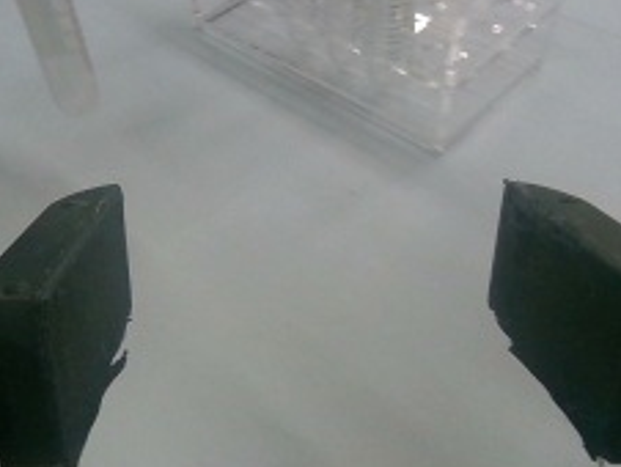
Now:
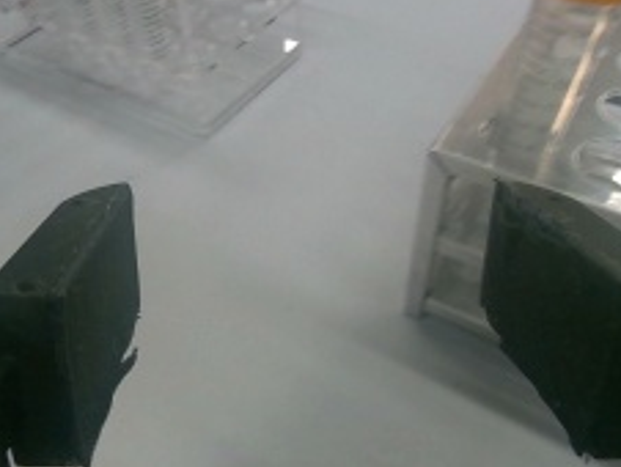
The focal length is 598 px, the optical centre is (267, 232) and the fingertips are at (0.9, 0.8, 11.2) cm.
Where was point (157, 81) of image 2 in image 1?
[384, 82]
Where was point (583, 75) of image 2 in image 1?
out of view
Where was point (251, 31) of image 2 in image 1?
[504, 39]
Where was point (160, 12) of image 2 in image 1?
[409, 8]
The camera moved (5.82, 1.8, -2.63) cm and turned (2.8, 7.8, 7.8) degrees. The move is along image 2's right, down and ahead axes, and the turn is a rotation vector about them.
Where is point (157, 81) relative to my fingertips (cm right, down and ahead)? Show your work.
In image 1: (384, 82)
Lens distortion: small
Without the rotation = (384, 82) rotated by (-2.8, -7.8, -7.8) degrees = (282, 106)
Disparity in x = 282 - 157 = 125 px
Pixels from centre = 282 - 267 = 15 px
Depth = (focal length * move right - pixels from centre * move ahead) / disparity = (598 * 5.82 - 15 * (-2.63)) / 125 = (3480.36 - (-39.45)) / 125 = 3519.81 / 125 = 28.2 cm
Right of the camera = (x - centre x) * depth / focal length = (157 - 267) * 28.2 / 598 = -5.2 cm
Down from the camera = (y - centre y) * depth / focal length = (81 - 232) * 28.2 / 598 = -7.1 cm
Offset = (right, down, depth) - fingertips = (-5.2, -7.1, 28.2) - (0.9, 0.8, 11.2) = (-6.1, -7.9, 17.0) cm
Between the fingers? no
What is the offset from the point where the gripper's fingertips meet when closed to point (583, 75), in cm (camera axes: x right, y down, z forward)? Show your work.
In image 1: out of view, so can't triangulate
Depth ~ 12.8 cm
Right of the camera = (x - centre x) * depth / focal length = (583 - 267) * 12.8 / 598 = 6.8 cm
Down from the camera = (y - centre y) * depth / focal length = (75 - 232) * 12.8 / 598 = -3.4 cm
Offset = (right, down, depth) - fingertips = (6.8, -3.4, 12.8) - (0.9, 0.8, 11.2) = (5.9, -4.2, 1.6) cm
Between the fingers? no
